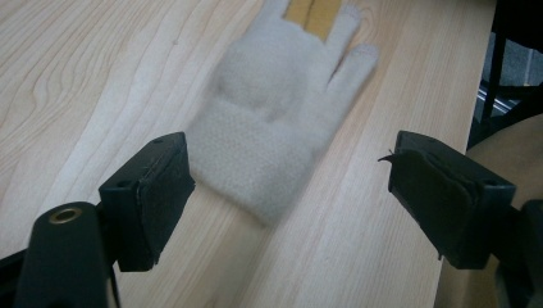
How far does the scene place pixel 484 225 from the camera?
6.9 centimetres

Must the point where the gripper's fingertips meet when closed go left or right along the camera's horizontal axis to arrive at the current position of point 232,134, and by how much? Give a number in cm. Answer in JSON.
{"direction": "left", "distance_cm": 2.8}

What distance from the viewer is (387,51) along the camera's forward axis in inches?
9.20

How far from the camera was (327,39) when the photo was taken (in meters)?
0.217

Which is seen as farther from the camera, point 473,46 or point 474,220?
point 473,46

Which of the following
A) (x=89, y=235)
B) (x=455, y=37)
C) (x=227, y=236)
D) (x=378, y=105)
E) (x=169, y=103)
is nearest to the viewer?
(x=89, y=235)

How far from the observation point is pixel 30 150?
0.160 m

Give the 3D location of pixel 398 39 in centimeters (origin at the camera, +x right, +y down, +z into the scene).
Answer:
(11.1, -10.0, 24.1)

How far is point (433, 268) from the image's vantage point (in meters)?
0.181

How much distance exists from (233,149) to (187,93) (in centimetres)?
5.9

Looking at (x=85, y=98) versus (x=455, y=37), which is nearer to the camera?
(x=85, y=98)

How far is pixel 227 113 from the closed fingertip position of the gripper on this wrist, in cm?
6.9

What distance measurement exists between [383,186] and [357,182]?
19 mm

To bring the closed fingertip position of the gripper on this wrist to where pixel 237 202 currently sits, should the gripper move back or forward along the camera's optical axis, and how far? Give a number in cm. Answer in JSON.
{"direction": "forward", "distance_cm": 5.2}

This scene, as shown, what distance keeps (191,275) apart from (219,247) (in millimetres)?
21

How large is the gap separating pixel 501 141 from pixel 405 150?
0.213 meters

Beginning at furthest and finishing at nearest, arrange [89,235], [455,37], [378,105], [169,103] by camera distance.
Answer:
[455,37] > [378,105] > [169,103] > [89,235]

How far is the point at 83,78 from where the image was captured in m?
0.180

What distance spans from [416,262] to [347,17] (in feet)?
0.645

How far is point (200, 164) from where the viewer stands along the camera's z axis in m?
0.158

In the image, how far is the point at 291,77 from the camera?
0.611ft

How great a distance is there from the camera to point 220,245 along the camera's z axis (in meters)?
0.162

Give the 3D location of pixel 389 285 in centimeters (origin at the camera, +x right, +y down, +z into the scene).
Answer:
(7.4, 8.2, 17.2)

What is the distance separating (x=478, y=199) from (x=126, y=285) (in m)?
0.162

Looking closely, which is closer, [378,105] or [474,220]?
[474,220]

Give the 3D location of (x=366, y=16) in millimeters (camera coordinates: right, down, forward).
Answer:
(84, -121, 243)

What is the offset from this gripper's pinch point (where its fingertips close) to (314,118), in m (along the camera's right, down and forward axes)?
(0.025, -0.020, 0.084)
